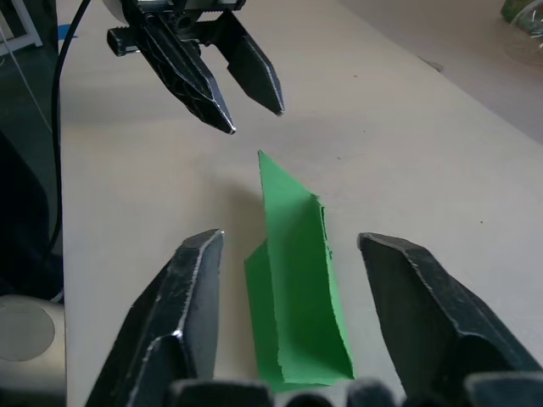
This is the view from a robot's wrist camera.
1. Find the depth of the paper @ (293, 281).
14.7 centimetres.
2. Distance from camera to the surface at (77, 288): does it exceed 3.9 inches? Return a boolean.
True
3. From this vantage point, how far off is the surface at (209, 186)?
24.1 centimetres.
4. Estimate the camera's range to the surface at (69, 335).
17.2 centimetres.
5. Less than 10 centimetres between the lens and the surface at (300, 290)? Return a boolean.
False
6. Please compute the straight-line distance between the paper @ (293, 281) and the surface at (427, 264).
8.2 centimetres.
